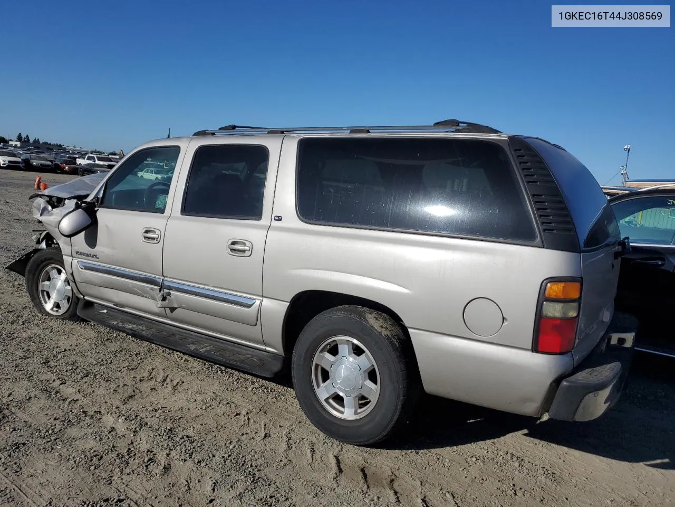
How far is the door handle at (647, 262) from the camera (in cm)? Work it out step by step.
Edges: (633, 261), (665, 262)
True size ~ 26.5 cm
Size in the image = sqrt((665 - 633)**2 + (262 - 261)**2) = 32 px
Focal length ~ 560 px
Distance from the camera = focal length * true size / size in the image = 560 * 26.5 / 32 = 463.8 cm
